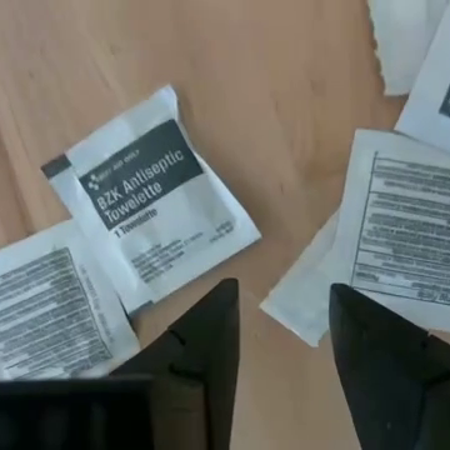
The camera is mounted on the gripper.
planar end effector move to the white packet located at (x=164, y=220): 4 cm to the left, 1 cm up
